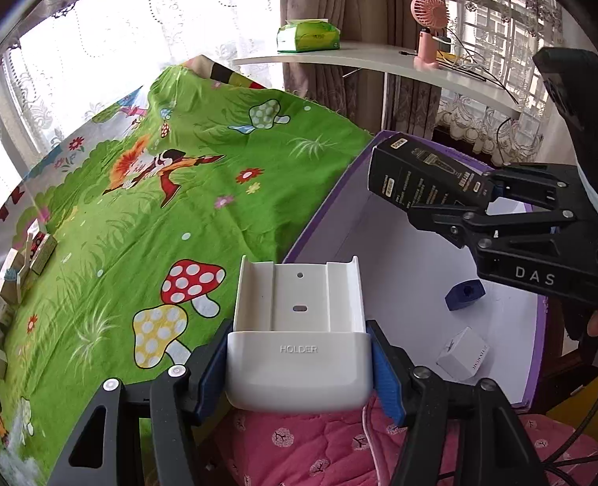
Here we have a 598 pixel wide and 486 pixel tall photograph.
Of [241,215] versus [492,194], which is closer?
[492,194]

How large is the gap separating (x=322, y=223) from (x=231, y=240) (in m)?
0.087

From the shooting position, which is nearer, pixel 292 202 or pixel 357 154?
pixel 292 202

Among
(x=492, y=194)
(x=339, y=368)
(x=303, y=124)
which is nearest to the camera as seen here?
(x=339, y=368)

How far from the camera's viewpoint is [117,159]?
37.7cm

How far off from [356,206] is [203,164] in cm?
22.3

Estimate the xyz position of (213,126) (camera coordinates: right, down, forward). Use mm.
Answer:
(-136, -190, 343)

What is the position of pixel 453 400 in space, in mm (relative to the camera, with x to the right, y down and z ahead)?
(53, 52, 57)

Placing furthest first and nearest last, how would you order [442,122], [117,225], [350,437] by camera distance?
1. [442,122]
2. [117,225]
3. [350,437]

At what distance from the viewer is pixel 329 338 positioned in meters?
0.092

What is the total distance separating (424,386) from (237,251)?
182 mm

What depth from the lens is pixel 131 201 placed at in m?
0.294

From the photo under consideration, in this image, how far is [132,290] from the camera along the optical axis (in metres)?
0.196

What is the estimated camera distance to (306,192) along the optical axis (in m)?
0.245

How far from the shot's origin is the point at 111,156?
0.379m

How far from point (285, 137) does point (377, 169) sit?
0.189 metres

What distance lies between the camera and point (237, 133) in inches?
12.54

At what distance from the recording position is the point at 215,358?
8.1 cm

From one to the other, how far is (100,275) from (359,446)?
0.314m

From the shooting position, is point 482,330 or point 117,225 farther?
point 117,225

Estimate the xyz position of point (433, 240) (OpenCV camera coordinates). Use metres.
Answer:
(0.202, -0.006, 0.327)

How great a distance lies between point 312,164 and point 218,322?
20.5cm

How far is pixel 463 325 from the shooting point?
9.50 inches
